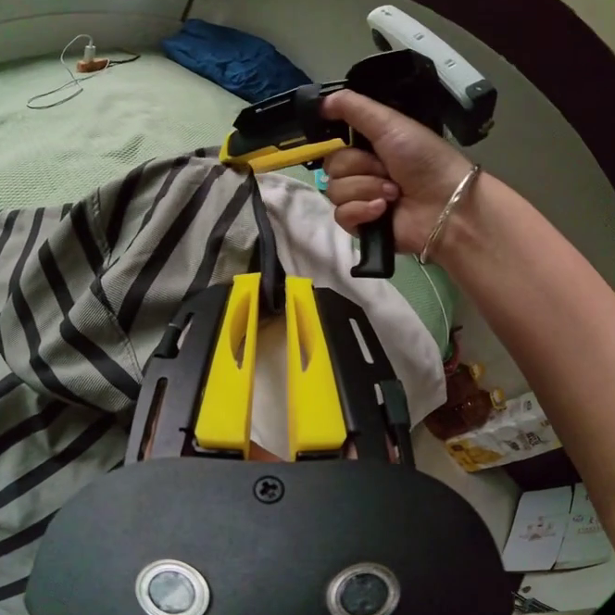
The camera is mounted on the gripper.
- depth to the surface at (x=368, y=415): 7.2cm
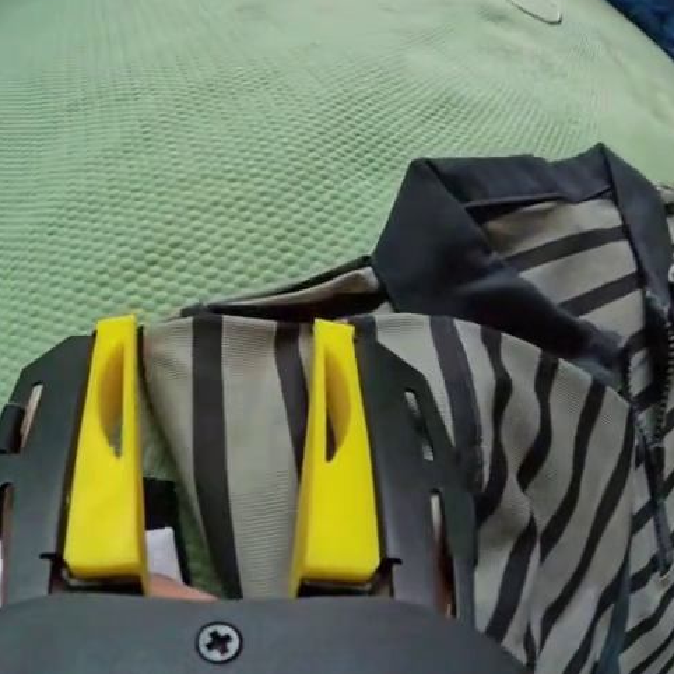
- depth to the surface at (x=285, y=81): 30.0cm
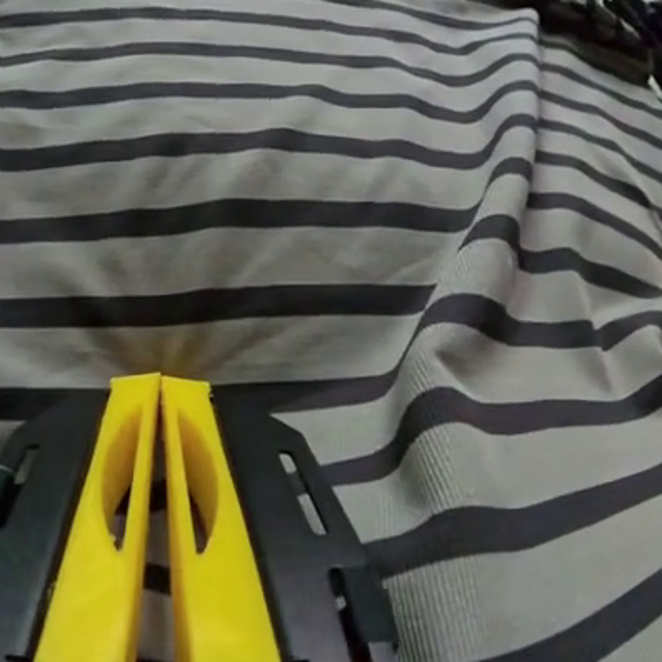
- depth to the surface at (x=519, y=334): 23.3cm
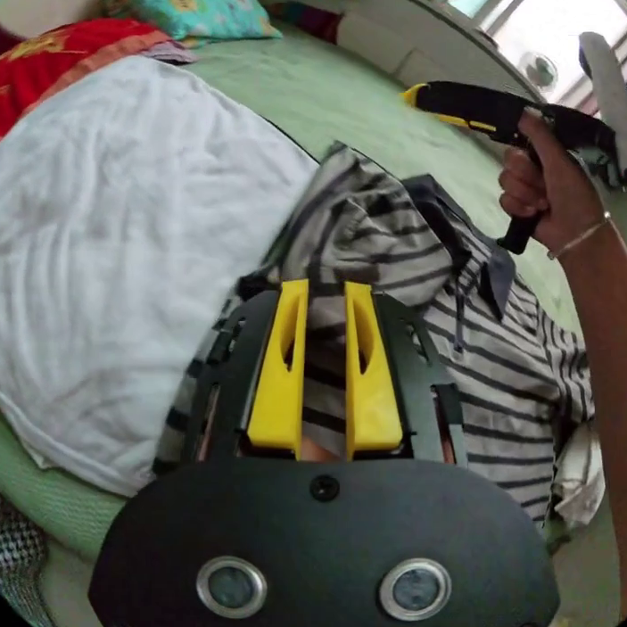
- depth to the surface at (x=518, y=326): 39.8cm
